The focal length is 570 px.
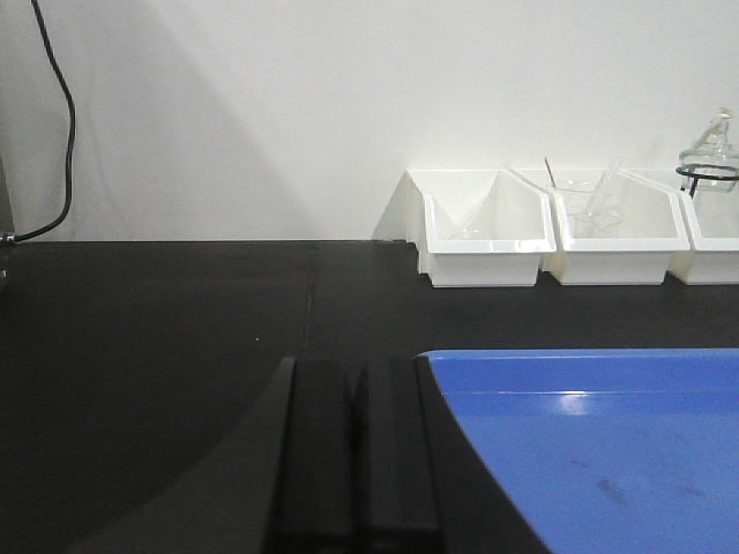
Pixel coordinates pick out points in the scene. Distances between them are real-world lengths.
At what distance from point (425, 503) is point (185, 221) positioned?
824mm

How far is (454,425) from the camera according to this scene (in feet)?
0.300

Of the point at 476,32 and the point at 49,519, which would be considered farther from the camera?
the point at 476,32

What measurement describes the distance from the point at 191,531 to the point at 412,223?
2.547 feet

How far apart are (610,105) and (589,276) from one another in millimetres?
300

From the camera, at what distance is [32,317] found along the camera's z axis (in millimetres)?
605

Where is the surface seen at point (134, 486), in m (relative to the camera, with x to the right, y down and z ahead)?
(-0.144, 0.152, 0.373)

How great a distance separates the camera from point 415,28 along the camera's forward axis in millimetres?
795

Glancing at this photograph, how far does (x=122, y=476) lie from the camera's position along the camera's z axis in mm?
381

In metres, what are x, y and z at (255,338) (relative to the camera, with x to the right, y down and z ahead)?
(-0.101, 0.086, 0.570)

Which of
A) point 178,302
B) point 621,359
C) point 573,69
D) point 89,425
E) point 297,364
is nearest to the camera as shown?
point 297,364

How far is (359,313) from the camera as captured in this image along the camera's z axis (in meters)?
0.626

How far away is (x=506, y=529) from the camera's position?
0.069 metres

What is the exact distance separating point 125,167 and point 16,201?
161 mm

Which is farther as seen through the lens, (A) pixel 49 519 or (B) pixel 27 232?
(B) pixel 27 232

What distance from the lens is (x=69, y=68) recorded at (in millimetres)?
773

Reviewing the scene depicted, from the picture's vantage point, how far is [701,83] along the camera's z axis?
855 millimetres

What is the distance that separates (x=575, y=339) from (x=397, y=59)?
45.8cm

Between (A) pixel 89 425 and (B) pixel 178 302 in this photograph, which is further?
(B) pixel 178 302

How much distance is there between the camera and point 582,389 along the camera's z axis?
47.3 centimetres

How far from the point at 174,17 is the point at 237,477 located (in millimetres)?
806

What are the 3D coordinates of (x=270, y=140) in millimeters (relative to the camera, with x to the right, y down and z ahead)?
(-124, -163, 826)

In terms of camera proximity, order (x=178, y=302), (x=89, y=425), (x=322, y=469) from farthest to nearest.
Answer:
(x=178, y=302) > (x=89, y=425) > (x=322, y=469)
